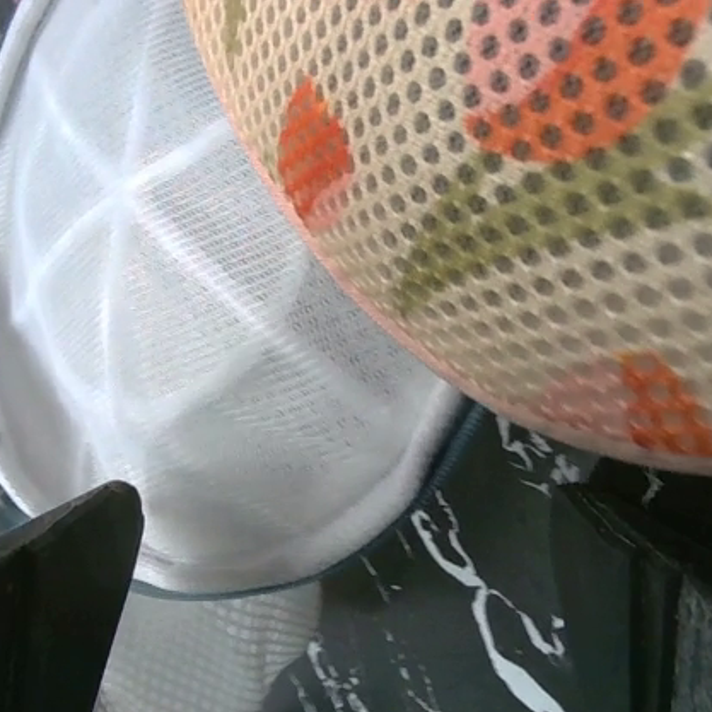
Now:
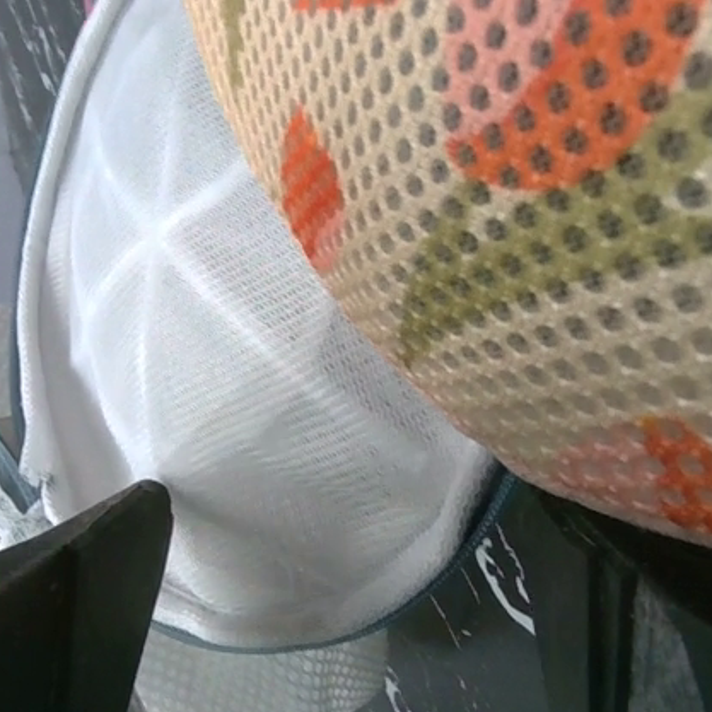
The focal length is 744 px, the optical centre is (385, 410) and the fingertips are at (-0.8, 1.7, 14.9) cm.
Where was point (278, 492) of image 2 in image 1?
[242, 444]
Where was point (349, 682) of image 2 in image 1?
[282, 637]
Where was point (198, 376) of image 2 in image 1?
[166, 332]
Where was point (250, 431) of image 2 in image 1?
[217, 385]
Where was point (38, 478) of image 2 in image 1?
out of view
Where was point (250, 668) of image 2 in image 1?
[189, 620]
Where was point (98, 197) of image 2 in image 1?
[52, 153]
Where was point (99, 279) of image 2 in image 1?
[56, 235]
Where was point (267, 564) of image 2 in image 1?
[226, 514]
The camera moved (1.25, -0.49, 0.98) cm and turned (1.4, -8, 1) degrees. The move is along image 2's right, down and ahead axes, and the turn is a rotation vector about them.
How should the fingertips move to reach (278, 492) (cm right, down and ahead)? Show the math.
Same point in image 1: (242, 444)
Lens distortion: small
Corrected for the turn = (242, 444) rotated by (-1.4, 8, -1) degrees = (348, 463)
Shift in x = 348 − 278 = 70 px
Pixels from centre = 348 − 385 = -37 px
Depth = (focal length × move right − pixels from centre × move ahead) / shift = (744 × 1.25 − (-37) × 0.98) / 70 = (930 − (-36.26)) / 70 = 966.26 / 70 = 13.8 cm
Right of the camera = (x − centre x) × depth / focal length = (278 − 385) × 13.8 / 744 = -2.0 cm
Down from the camera = (y − centre y) × depth / focal length = (492 − 410) × 13.8 / 744 = 1.5 cm
Offset = (right, down, depth) − fingertips = (-2.0, 1.5, 13.8) − (-0.8, 1.7, 14.9) = (-1.2, -0.2, -1.1) cm
Between the fingers? yes
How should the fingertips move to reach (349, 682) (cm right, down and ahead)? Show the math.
Same point in image 1: (282, 637)
Lens distortion: small
Corrected for the turn = (282, 637) rotated by (-1.4, 8, -1) degrees = (390, 656)
Shift in x = 390 − 349 = 41 px
Pixels from centre = 390 − 385 = 5 px
Depth = (focal length × move right − pixels from centre × move ahead) / shift = (744 × 1.25 − 5 × 0.98) / 41 = (930 − 4.9) / 41 = 925.1 / 41 = 22.6 cm
Right of the camera = (x − centre x) × depth / focal length = (349 − 385) × 22.6 / 744 = -1.1 cm
Down from the camera = (y − centre y) × depth / focal length = (682 − 410) × 22.6 / 744 = 8.3 cm
Offset = (right, down, depth) − fingertips = (-1.1, 8.3, 22.6) − (-0.8, 1.7, 14.9) = (-0.3, 6.6, 7.7) cm
Between the fingers? no
